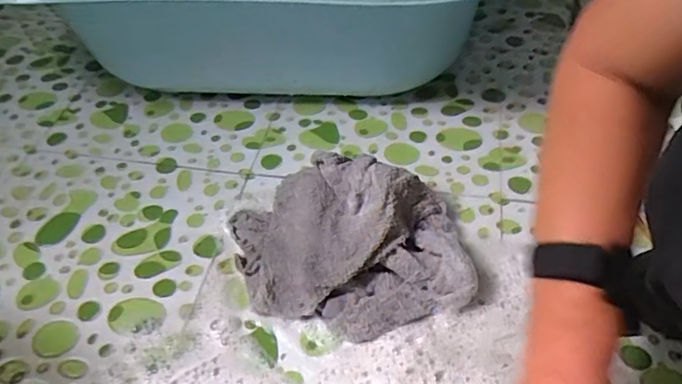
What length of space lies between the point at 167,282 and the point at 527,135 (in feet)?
1.514

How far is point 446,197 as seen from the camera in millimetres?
615

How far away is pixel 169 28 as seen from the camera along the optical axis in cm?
60.5

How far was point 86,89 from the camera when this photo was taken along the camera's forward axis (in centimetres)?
76.9

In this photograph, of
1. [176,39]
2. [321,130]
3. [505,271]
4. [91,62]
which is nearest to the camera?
[505,271]

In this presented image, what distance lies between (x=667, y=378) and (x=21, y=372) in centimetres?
57.3

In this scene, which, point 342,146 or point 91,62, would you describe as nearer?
point 342,146

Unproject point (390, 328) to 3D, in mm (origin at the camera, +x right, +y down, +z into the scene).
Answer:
(46, 126, 495)

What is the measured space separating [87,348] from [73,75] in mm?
456

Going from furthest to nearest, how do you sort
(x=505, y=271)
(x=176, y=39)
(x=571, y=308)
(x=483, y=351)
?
1. (x=176, y=39)
2. (x=505, y=271)
3. (x=483, y=351)
4. (x=571, y=308)

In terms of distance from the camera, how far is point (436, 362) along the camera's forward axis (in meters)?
0.477

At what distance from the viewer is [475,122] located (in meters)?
0.700

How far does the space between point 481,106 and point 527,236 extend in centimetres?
22.1

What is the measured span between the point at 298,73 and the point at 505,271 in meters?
0.347

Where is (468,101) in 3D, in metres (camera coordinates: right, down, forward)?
(0.174, -0.124, 0.732)

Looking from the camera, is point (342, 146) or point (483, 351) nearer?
point (483, 351)

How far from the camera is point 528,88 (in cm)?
74.4

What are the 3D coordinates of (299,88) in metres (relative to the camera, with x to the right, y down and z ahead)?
(-0.054, -0.137, 0.709)

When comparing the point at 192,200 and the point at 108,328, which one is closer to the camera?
the point at 108,328

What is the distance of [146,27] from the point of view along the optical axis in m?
0.600

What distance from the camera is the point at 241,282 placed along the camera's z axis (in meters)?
0.556

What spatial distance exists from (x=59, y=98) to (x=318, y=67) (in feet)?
1.265

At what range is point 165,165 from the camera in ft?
2.199
